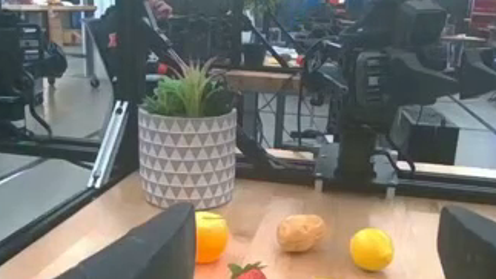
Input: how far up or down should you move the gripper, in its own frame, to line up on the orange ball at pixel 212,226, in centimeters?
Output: down by 19.1 centimeters
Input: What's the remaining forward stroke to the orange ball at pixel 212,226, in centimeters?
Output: 36.0 centimeters
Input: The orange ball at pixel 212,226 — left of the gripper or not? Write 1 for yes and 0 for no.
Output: 1
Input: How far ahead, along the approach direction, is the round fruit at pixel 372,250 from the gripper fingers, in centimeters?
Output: 34.8 centimeters
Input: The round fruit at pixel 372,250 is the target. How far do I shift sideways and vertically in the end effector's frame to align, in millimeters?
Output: right by 97 millimeters / down by 213 millimeters
